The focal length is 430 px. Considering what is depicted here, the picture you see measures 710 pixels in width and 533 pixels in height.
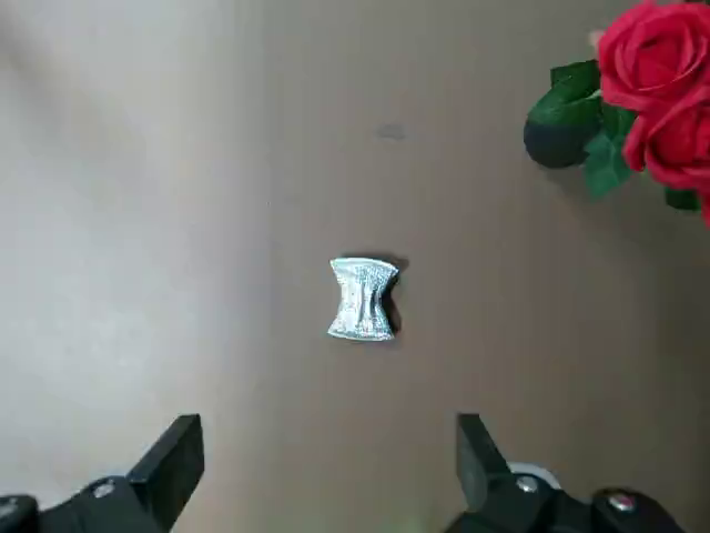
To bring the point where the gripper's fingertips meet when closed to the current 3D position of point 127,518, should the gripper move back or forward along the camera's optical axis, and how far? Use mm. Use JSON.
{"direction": "back", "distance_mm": 74}

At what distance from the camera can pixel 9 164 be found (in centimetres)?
61.2

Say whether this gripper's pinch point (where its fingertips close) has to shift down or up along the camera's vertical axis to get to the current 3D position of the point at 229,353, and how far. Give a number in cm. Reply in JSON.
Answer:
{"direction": "down", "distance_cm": 7.2}

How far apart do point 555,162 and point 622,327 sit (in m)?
0.261

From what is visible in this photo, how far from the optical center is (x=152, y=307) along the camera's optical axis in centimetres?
63.3

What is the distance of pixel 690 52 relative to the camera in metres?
0.234

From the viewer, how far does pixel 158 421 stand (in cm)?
65.5

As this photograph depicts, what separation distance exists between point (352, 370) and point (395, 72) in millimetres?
426

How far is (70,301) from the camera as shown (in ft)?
2.082

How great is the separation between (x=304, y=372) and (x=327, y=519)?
24.2cm

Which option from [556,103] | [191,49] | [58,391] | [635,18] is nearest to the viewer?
[635,18]

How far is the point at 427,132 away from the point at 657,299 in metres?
0.407

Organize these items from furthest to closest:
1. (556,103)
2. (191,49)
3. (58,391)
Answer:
(58,391), (191,49), (556,103)

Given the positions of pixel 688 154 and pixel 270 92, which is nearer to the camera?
pixel 688 154

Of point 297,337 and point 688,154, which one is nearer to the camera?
point 688,154

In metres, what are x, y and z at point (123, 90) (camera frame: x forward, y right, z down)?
(0.595, -0.325, -0.248)

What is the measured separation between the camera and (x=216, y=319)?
0.633m

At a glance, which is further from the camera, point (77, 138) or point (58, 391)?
point (58, 391)

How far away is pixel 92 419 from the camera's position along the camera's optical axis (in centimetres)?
65.6

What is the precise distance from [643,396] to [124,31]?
0.907 metres

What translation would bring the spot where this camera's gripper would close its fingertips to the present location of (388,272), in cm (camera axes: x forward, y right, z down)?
(43.8, 5.3, -4.9)

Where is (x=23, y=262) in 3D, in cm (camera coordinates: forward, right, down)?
(62.9, -49.1, -0.9)

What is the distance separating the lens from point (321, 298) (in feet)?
2.056

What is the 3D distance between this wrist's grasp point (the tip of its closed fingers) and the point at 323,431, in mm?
534

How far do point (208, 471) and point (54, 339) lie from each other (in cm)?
30.7

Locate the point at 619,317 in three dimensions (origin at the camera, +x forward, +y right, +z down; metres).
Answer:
(0.618, 0.381, 0.070)

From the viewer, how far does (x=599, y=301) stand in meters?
0.616
